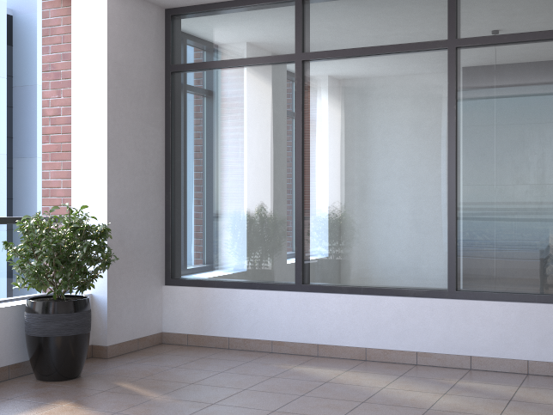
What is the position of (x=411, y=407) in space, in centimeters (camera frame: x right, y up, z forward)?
(79, -117, 442)

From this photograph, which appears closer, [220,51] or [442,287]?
[442,287]

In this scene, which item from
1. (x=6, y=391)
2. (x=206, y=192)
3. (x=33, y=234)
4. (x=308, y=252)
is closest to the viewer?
(x=6, y=391)

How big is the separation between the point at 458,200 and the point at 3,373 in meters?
3.40

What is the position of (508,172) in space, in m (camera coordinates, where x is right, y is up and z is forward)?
(1.67, 0.25, 5.41)

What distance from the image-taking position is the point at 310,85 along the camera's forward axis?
6084mm

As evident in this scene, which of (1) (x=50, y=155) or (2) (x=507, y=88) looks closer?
(2) (x=507, y=88)

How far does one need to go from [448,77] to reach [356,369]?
7.33ft

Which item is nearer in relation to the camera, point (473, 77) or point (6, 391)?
point (6, 391)

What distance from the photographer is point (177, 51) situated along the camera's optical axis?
6631 millimetres

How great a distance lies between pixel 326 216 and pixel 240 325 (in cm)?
116

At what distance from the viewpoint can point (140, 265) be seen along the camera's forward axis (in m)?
6.33

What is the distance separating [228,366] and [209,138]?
77.5 inches

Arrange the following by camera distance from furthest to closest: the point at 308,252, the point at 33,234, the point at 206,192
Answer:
1. the point at 206,192
2. the point at 308,252
3. the point at 33,234

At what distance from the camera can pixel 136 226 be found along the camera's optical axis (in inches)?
247

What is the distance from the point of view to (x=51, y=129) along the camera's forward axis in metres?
6.18

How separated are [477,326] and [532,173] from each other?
3.81 feet

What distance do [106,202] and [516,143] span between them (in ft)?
10.2

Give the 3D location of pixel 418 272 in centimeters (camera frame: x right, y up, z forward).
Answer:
(107, -49, 569)

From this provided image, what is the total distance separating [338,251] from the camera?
5974mm

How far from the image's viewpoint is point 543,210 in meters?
5.31

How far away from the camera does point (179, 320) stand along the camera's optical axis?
654cm

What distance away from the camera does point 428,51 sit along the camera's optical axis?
567 cm
